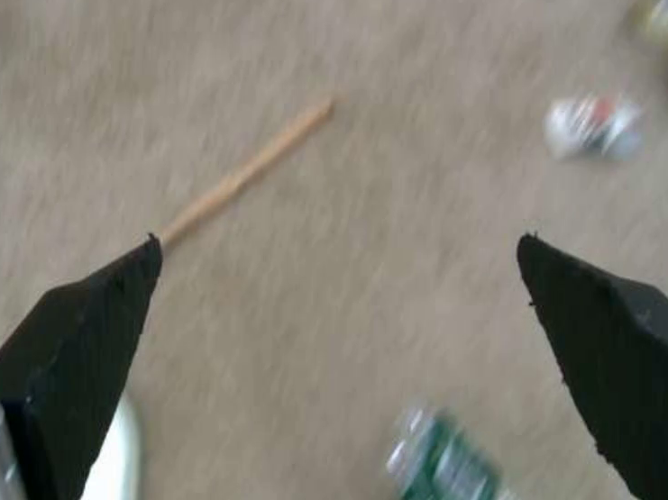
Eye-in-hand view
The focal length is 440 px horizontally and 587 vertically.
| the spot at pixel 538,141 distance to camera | 0.518m |
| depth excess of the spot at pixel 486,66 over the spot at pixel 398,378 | 0.170m |
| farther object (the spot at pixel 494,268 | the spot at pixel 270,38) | the spot at pixel 270,38 |
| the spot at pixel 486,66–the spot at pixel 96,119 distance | 0.469m |
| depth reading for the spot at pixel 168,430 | 0.351m |
